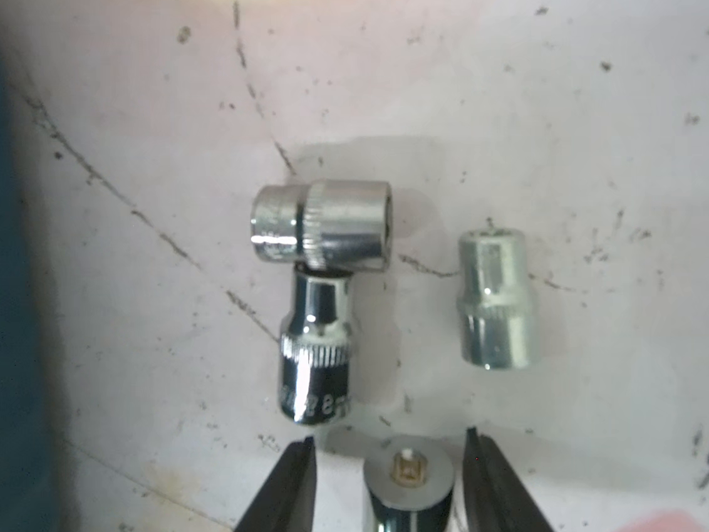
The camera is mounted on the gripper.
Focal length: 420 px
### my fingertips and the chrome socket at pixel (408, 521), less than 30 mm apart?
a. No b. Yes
b. Yes

